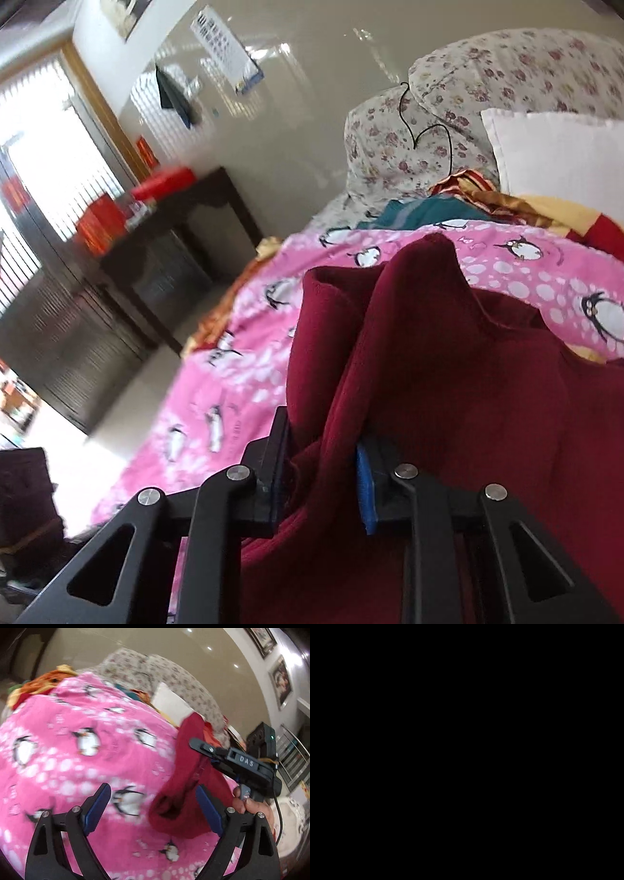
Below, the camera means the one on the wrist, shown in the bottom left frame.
The real-world distance between the pink blanket at [77, 763] and the point at [101, 826] is approximately 8.7cm.
Measured from the camera, the point at [101, 826] is 11.5cm away.
The segment joining the point at [199, 799] and the point at [197, 657] has a length of 110.4cm.
Between the pink blanket at [77, 763] and the point at [199, 799], the more distant from the lens is the pink blanket at [77, 763].
